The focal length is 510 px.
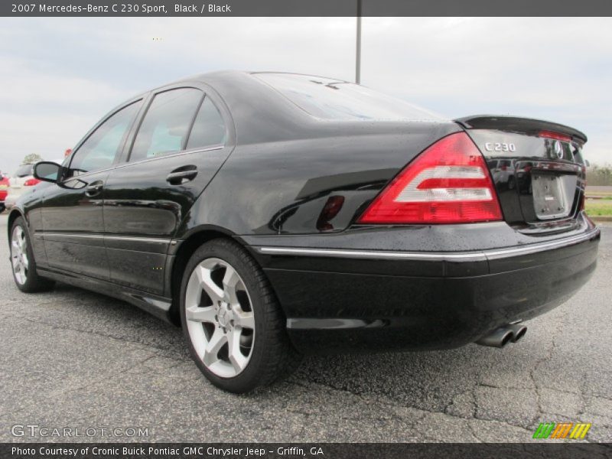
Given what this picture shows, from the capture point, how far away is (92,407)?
209cm

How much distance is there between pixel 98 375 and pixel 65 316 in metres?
1.29

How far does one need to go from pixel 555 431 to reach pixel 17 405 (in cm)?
216

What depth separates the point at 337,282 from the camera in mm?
1839

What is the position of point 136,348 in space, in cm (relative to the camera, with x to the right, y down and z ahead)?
(-94, 66, 281)

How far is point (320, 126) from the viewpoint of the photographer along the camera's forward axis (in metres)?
2.05

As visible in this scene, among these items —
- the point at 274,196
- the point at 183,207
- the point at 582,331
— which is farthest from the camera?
the point at 582,331

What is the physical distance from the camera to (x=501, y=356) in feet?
8.91

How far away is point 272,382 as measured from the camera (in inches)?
83.3

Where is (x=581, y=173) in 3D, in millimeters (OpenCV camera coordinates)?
(1360, -278, 2502)

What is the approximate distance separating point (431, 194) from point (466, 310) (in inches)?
16.2

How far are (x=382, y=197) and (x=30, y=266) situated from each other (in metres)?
3.48

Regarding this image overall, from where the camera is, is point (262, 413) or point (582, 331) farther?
point (582, 331)

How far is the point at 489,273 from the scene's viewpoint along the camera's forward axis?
5.56ft

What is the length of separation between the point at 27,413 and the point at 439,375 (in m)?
1.80

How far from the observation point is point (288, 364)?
209cm

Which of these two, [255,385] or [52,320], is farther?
[52,320]

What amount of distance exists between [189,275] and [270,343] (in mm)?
600

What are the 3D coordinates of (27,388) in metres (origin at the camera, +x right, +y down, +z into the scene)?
(-1.26, 0.72, 2.28)

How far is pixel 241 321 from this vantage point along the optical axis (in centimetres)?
216

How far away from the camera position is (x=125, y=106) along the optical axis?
3400 mm

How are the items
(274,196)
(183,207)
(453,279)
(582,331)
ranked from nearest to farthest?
1. (453,279)
2. (274,196)
3. (183,207)
4. (582,331)

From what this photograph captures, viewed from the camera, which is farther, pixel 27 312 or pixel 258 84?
pixel 27 312
